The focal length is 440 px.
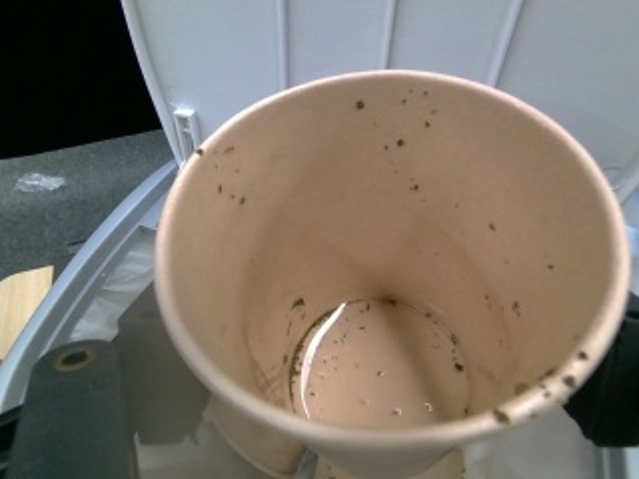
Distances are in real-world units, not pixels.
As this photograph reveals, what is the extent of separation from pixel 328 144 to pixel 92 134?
4.575ft

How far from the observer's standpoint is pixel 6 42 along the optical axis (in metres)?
0.98

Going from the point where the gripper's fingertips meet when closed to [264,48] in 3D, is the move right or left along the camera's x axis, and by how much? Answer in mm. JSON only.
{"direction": "left", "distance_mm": 29}

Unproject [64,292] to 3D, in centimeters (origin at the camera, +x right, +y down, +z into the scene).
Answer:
(-8.7, 1.8, 14.9)

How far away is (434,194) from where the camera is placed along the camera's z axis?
0.353 feet

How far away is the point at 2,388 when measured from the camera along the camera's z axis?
128mm

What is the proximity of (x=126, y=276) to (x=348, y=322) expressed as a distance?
0.09 m

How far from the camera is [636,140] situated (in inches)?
4.73

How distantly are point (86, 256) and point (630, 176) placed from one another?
181 millimetres

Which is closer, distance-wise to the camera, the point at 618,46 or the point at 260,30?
the point at 618,46

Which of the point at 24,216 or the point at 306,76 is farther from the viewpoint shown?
the point at 24,216

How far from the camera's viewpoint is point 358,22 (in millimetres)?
127

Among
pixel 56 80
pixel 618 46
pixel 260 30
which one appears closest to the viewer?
pixel 618 46

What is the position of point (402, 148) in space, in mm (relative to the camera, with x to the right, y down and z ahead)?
(20, -21, 101)

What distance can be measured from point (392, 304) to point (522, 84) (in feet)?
0.29

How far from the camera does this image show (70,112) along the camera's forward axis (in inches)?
47.17

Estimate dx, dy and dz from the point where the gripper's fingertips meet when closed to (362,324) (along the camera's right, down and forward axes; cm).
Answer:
(0.5, 2.6, 5.2)

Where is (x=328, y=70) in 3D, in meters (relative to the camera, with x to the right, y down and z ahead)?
(0.003, -0.054, 0.139)

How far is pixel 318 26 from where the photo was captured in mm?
131

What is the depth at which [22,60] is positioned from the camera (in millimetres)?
1031

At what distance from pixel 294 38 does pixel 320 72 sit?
0.01 meters

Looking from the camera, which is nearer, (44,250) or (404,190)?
(404,190)

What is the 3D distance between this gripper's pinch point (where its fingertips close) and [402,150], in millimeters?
30

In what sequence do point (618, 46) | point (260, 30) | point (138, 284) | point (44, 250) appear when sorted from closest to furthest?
point (618, 46)
point (260, 30)
point (138, 284)
point (44, 250)

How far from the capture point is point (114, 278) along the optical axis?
0.544 feet

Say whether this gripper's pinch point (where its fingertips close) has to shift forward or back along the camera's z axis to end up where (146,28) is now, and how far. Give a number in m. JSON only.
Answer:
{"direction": "forward", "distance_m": 0.033}
